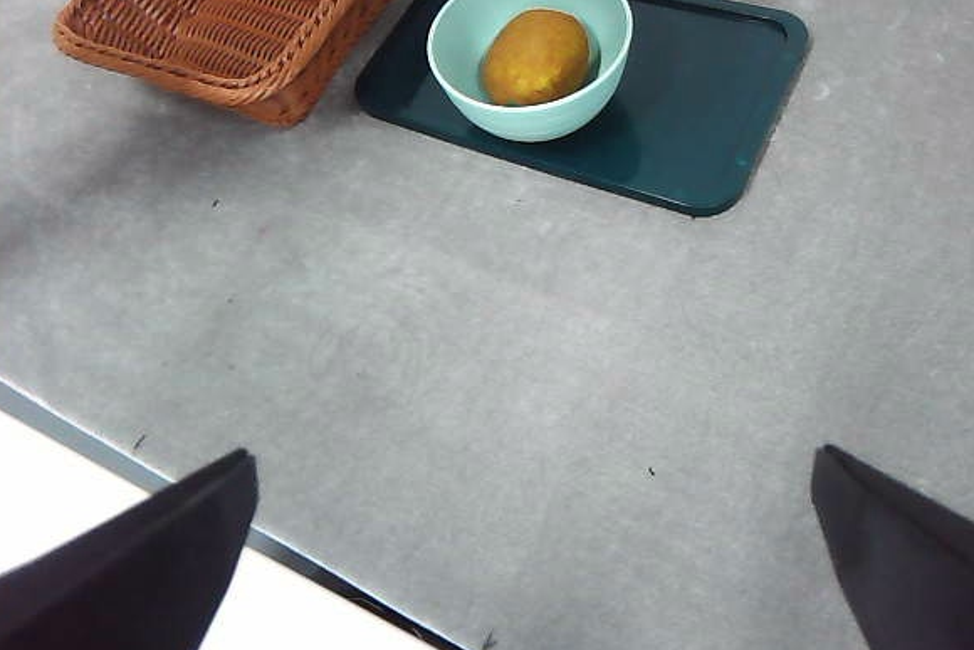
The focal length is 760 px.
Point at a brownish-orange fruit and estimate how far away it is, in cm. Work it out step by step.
Location: (536, 54)
Edges: (484, 60), (590, 54)
Size in pixels = sqrt((590 - 484)^2 + (60 - 54)^2) = 106 px
Real size: about 6.3 cm
Depth = focal length * real size / size in pixels = 760 * 6.3 / 106 = 45.2 cm
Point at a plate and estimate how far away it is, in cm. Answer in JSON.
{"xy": [706, 91], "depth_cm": 47.1}
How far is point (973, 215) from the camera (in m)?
0.408
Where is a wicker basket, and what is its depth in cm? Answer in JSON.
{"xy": [204, 7], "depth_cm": 56.7}
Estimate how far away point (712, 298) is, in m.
0.406
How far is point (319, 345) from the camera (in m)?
0.424
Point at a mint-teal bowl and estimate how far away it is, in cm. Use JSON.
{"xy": [538, 121], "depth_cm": 42.2}
